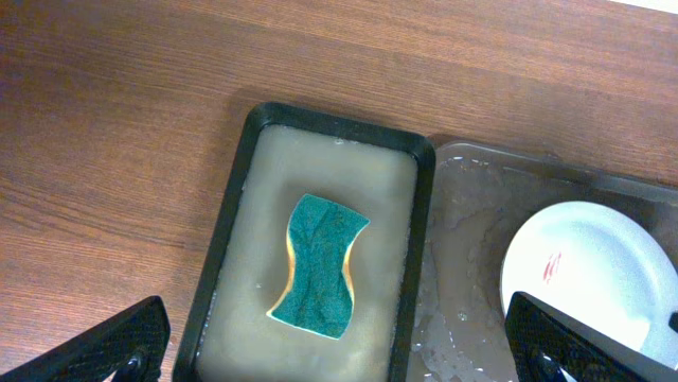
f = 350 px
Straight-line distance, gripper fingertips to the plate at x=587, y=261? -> approx 14.8 inches
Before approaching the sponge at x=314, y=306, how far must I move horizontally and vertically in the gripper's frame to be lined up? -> You'd move 0.9 inches left and 5.7 inches down.
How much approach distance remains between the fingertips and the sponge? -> Around 5.9 inches to go.
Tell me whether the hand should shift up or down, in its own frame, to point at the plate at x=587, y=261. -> You'd move down.
